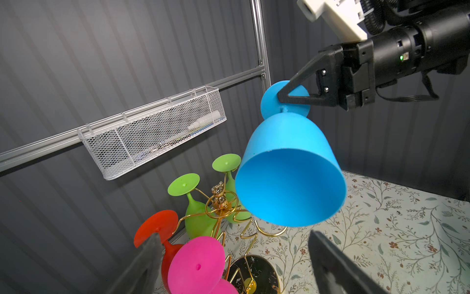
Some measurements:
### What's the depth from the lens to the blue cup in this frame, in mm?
about 161 millimeters

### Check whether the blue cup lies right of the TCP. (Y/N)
Y

